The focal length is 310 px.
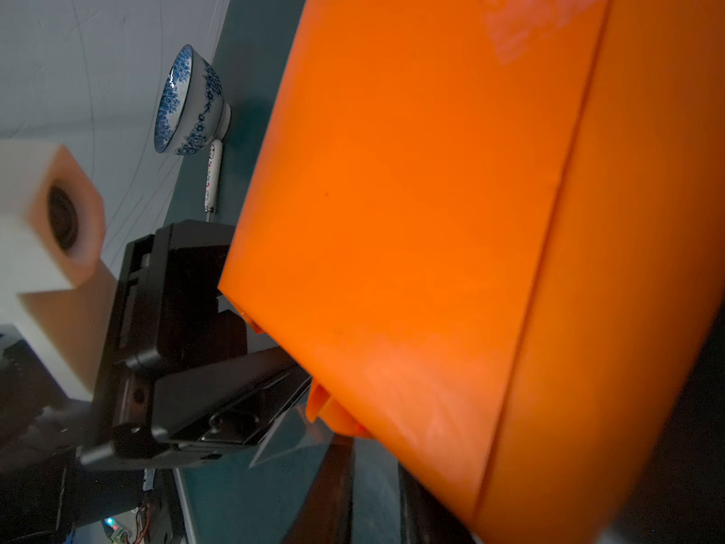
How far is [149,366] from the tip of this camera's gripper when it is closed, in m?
0.10

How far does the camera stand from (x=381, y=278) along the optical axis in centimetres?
6.9

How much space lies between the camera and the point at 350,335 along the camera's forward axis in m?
0.07

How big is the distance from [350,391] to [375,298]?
0.87 inches

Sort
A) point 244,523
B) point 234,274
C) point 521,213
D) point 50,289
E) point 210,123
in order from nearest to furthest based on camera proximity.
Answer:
point 521,213 → point 50,289 → point 234,274 → point 244,523 → point 210,123

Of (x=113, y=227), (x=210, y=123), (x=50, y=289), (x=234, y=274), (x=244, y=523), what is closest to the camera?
(x=50, y=289)

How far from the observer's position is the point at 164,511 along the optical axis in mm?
315

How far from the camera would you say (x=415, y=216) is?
0.06 m

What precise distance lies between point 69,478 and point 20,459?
18.3cm

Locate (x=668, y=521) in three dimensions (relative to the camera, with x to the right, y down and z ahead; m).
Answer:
(0.090, 0.069, 0.088)

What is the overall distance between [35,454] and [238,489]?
0.14 meters

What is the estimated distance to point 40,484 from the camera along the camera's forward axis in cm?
26.6

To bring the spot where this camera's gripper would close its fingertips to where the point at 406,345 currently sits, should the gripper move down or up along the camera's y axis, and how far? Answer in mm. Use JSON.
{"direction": "up", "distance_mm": 33}

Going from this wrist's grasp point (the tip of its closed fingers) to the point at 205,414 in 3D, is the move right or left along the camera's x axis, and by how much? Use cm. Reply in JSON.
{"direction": "left", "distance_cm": 6.2}

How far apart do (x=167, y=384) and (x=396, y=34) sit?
134 millimetres

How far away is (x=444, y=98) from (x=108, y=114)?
0.58 metres

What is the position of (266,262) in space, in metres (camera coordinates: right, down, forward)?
(-0.031, -0.003, 0.100)

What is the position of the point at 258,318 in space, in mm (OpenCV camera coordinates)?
(-34, 14, 103)

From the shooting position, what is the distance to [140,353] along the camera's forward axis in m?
0.13

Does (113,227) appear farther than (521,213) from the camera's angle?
Yes

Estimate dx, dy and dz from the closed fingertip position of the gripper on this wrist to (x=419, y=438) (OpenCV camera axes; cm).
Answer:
(0.9, -1.5, -3.2)

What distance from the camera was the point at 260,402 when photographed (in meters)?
0.15

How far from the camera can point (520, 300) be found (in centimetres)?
5.2

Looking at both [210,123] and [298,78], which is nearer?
[298,78]

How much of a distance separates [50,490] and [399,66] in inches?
15.66

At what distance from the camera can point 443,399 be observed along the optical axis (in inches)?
2.39

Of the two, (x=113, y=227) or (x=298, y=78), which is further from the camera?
(x=113, y=227)
